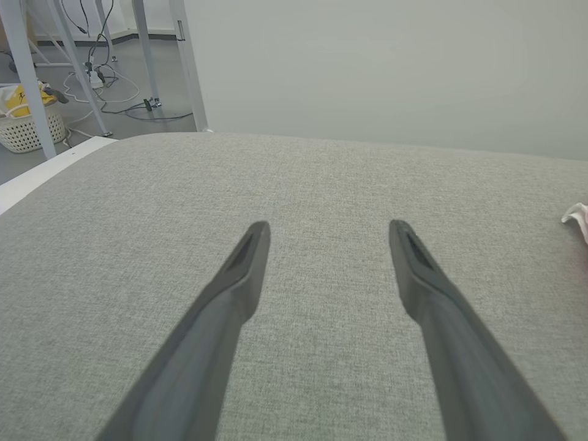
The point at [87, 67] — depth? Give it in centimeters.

The depth is 180.7 cm.

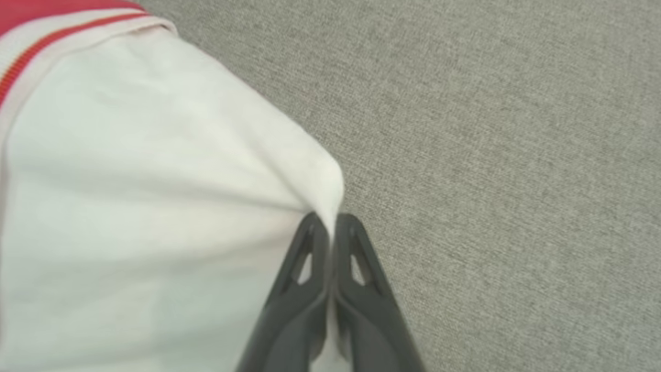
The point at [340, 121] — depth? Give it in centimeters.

The depth is 18.2 cm.

